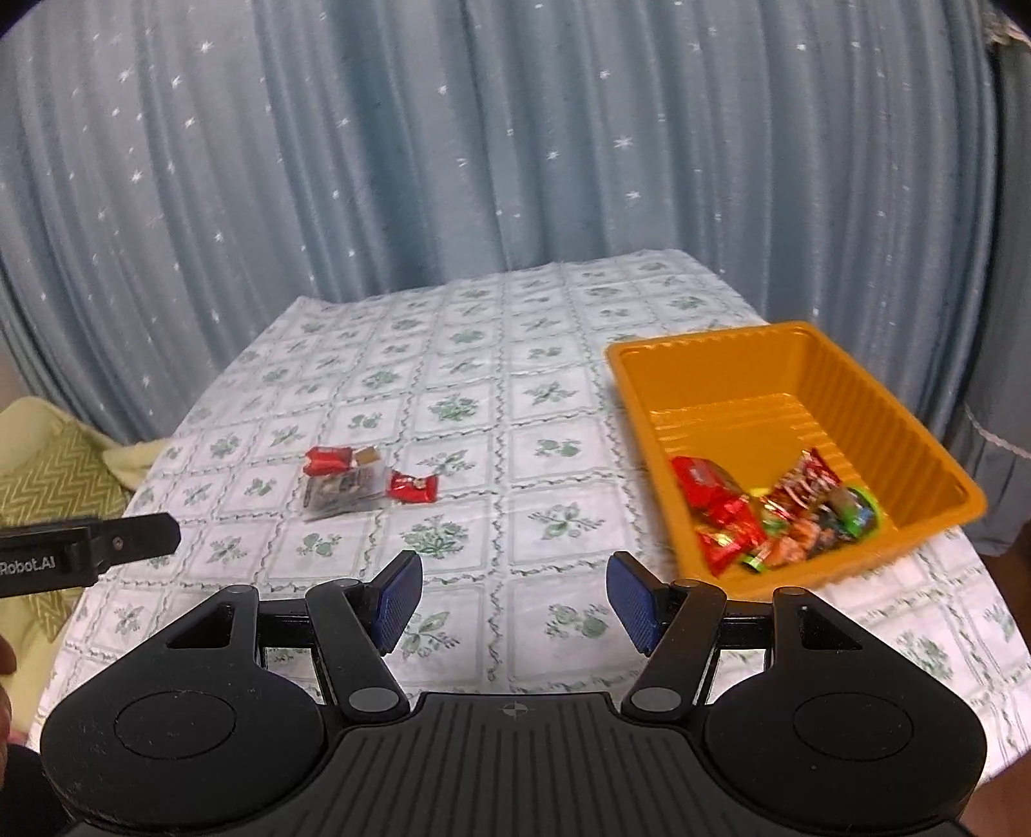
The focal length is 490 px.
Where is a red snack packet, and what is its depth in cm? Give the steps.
Position in the image: (410, 489)
Edges: (388, 485), (438, 490)
Span in the image = sqrt((438 - 388)**2 + (490 - 485)**2) = 50 px
Actual span ~ 4.2 cm
Depth = focal length * actual span / span in the image = 490 * 4.2 / 50 = 41.2 cm
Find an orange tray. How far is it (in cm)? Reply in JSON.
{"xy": [742, 399], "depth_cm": 42.3}
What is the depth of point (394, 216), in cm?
86.5
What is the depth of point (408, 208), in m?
0.863
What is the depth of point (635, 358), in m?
0.413
